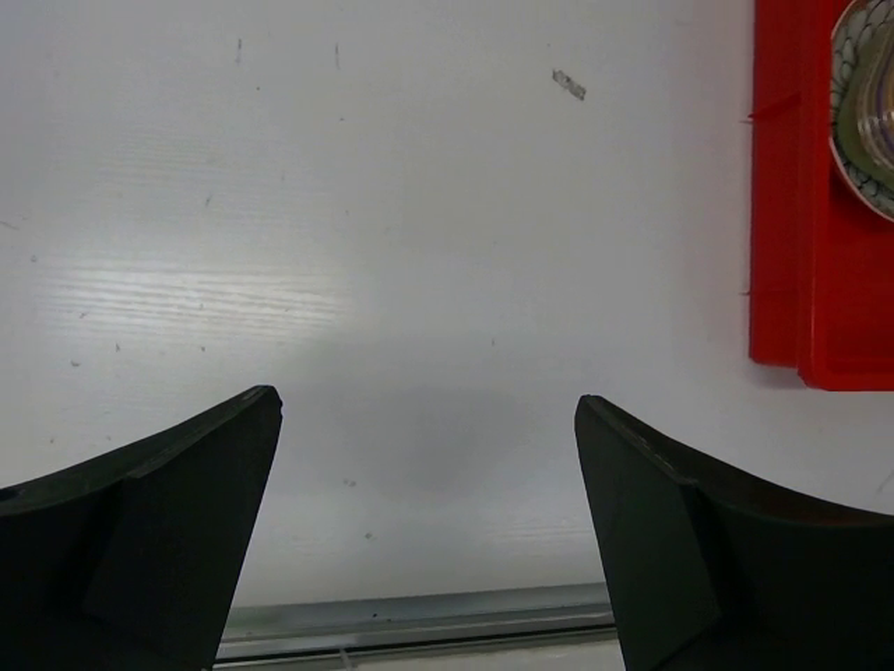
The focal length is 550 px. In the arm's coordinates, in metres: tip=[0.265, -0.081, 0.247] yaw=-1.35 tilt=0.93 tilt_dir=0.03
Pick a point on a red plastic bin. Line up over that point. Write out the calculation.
Red plastic bin: at (820, 248)
Going straight down, the gripper lands at: (354, 373)
Gap right in the image ≈ 0.314 m
Gap up in the image ≈ 0.089 m
Image right, in the arm's axes = (cos(yaw), sin(yaw)) = (cos(-1.35), sin(-1.35)) = (0.219, -0.976)
Image up, in the arm's axes = (-sin(yaw), cos(yaw)) = (0.976, 0.219)
Move = gap right × image right + gap up × image up = 0.314 × (0.219, -0.976) + 0.089 × (0.976, 0.219) = (0.156, -0.287) m
New position = tip + move = (0.265, -0.081) + (0.156, -0.287) = (0.421, -0.368) m
Distance to move = √(0.156² + (-0.287)²) = 0.327 m
Lined up to begin with (within 0.02 m)? 0.327 ≥ 0.02, so no
